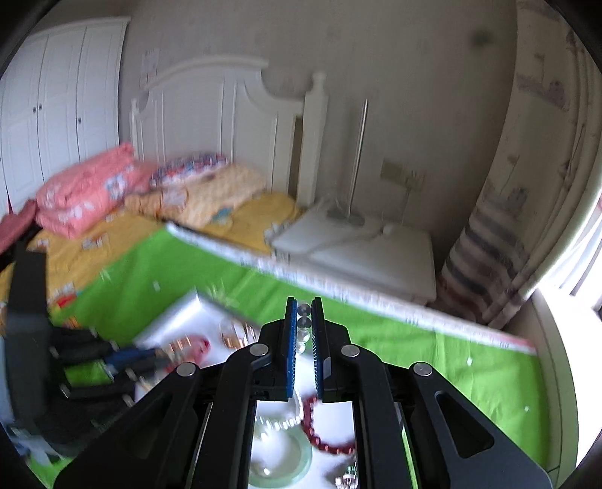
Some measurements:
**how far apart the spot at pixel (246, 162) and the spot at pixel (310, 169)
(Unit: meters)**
0.333

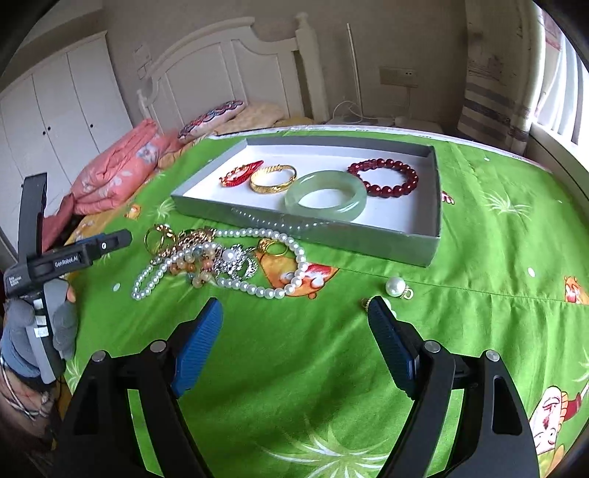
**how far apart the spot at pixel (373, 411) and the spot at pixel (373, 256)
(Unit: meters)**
0.112

